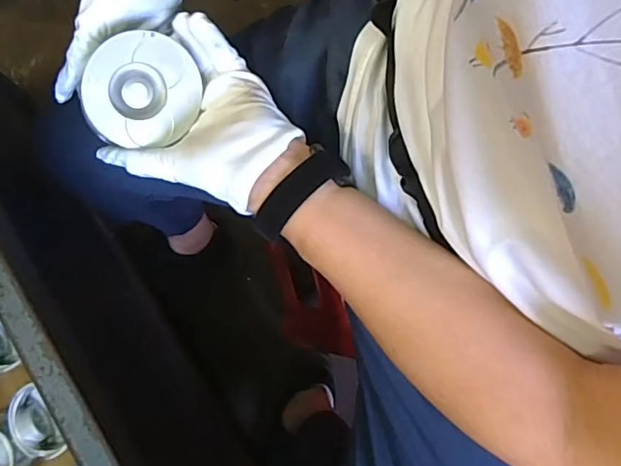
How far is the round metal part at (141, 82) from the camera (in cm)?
41.7
